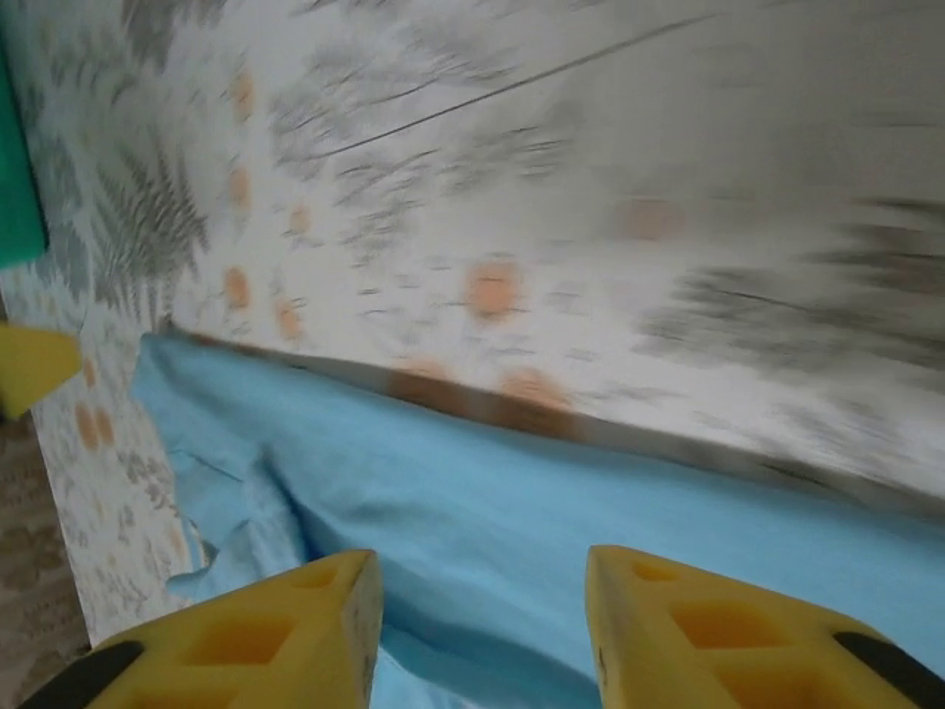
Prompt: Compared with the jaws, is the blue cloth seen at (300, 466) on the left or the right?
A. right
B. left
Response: B

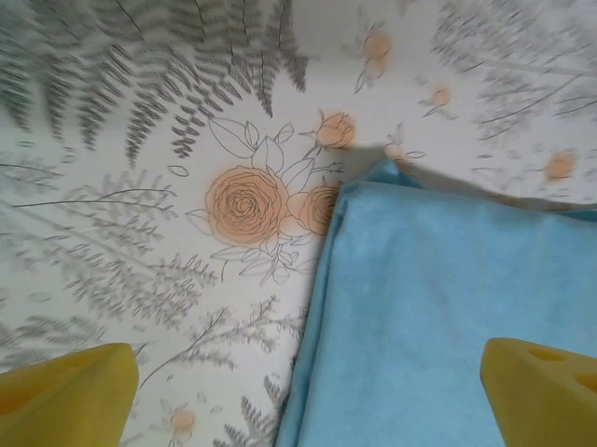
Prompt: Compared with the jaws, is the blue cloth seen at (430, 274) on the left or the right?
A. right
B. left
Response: A

